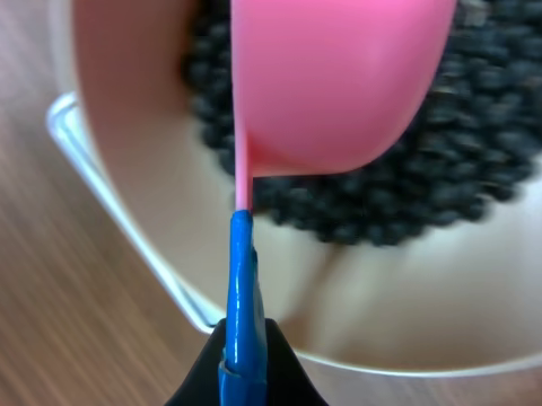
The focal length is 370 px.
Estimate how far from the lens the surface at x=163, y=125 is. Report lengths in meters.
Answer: 0.127 meters
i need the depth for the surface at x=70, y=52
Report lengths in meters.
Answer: 0.090 meters
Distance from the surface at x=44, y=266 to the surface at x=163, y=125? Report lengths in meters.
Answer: 0.162 meters
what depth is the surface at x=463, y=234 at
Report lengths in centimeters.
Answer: 13.6 centimeters
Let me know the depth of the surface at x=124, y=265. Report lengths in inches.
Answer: 8.6 inches
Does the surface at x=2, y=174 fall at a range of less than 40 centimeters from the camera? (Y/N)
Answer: Y
